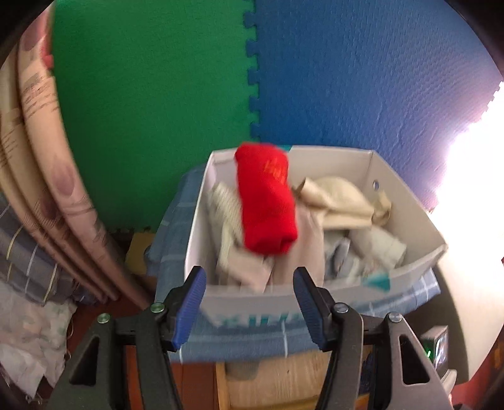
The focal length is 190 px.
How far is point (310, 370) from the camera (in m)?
0.312
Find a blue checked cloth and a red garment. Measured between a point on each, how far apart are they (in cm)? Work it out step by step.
Blue checked cloth: at (209, 343), depth ≈ 19.2 cm
Red garment: at (268, 204), depth ≈ 17.2 cm
Gap in the image plane ≈ 17.5 cm
Depth gap = 19.2 − 17.2 = 2.0 cm
Distance = √(gap in the image plane² + depth gap²) = √(17.5² + 2.0²) = 17.6 cm
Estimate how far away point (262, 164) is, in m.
0.190
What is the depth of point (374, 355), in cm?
5.6
